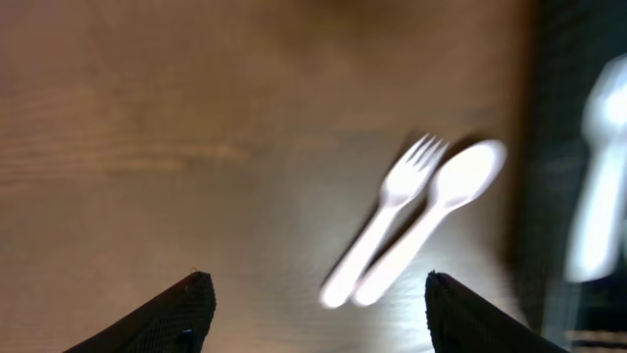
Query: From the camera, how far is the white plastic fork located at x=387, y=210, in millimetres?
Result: 248
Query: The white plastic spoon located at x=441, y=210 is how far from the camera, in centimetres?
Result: 23.9
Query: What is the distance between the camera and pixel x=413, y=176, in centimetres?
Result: 23.8
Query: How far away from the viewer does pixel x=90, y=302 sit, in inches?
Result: 12.3
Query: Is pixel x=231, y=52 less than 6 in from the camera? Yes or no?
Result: No.
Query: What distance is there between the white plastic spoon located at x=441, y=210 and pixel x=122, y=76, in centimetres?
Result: 27.2
